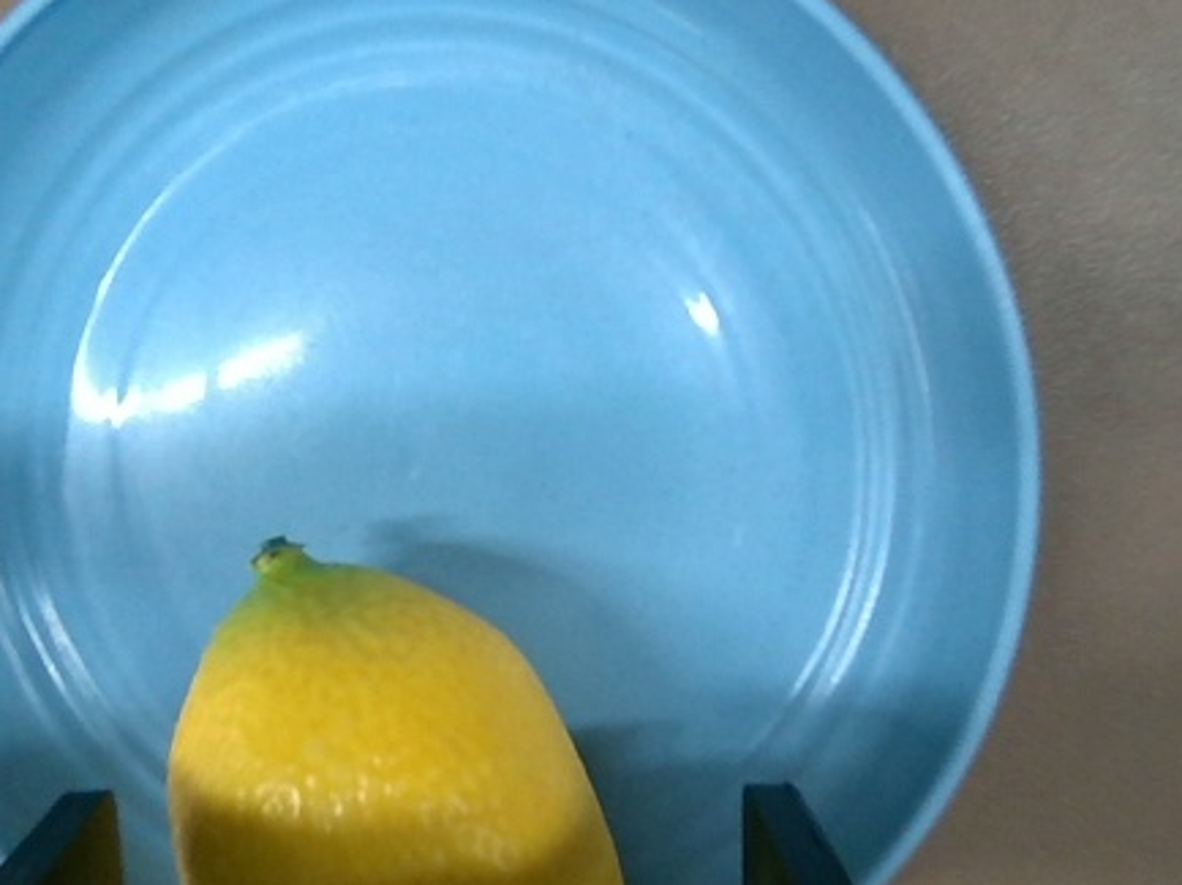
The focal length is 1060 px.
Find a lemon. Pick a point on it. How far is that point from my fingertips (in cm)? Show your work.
Where the fingertips would meet: pixel (435, 802), depth: about 16.4 cm
Lemon: pixel (398, 864), depth: about 13.5 cm
Forward = object depth - fingertip depth = 13.5 - 16.4 = -2.9 cm
Right of the fingertips: about -0.3 cm
Down from the fingertips: about -0.2 cm
Distance = sqrt(forward^2 + right^2 + down^2) = sqrt((-2.9)^2 + (-0.3)^2 + (-0.2)^2) = 2.9 cm
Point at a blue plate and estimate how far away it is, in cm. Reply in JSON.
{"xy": [428, 211], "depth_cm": 18.3}
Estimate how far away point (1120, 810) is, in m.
0.177
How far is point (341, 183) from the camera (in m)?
0.185
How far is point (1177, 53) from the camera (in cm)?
16.8
